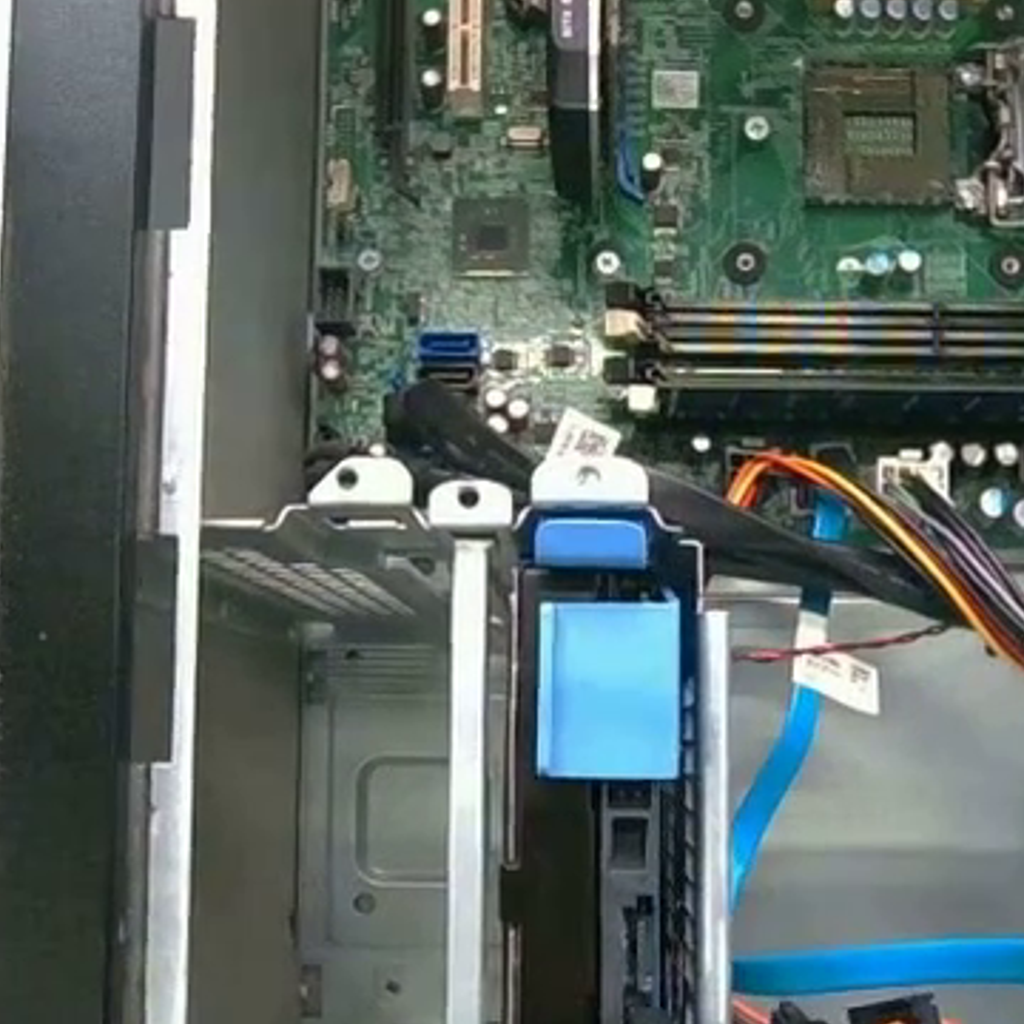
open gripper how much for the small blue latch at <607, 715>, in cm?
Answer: 2.1
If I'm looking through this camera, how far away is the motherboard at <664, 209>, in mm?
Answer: 315
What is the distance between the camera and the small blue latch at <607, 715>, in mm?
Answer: 167
